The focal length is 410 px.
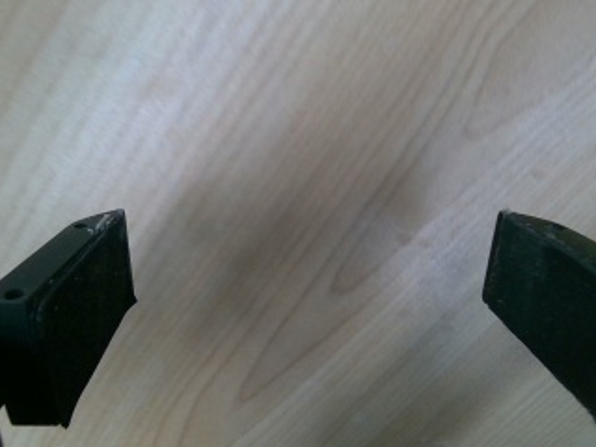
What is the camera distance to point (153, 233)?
119 millimetres

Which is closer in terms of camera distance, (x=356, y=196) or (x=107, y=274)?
(x=107, y=274)

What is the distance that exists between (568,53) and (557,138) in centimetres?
2.2

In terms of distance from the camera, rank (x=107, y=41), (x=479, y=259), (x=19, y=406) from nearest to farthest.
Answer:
1. (x=19, y=406)
2. (x=107, y=41)
3. (x=479, y=259)

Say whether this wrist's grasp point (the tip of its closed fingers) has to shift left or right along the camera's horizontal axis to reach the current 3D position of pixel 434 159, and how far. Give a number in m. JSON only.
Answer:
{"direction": "right", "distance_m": 0.037}

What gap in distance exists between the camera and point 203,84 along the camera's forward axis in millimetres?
108

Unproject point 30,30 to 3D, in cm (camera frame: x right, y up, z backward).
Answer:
(-7.2, 5.2, -10.2)

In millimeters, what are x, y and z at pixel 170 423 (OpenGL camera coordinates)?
(-45, -71, -140)

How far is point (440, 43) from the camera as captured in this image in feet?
0.354

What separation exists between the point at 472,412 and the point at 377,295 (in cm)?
5.7

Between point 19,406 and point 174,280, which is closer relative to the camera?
point 19,406

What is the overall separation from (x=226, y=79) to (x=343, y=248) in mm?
59

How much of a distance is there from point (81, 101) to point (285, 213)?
0.066 m

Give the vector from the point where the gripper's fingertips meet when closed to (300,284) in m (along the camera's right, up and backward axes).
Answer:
(0.000, -0.017, -0.014)

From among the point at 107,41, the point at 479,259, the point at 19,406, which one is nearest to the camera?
the point at 19,406

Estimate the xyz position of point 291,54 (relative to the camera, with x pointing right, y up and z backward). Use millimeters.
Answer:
(-2, 45, -107)

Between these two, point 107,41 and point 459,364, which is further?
point 459,364

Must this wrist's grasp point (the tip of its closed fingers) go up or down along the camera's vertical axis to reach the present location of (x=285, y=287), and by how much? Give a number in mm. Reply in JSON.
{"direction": "down", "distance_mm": 18}

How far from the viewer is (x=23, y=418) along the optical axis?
6.2cm

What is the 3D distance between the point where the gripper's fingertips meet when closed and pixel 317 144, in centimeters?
2.5

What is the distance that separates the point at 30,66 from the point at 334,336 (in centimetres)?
11.9

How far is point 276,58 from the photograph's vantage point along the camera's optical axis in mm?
107

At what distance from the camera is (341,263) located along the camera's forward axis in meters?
0.124

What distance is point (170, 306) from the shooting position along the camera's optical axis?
126 millimetres

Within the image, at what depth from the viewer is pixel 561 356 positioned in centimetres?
8.0

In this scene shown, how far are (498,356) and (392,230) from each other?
0.189 ft

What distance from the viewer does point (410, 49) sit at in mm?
108
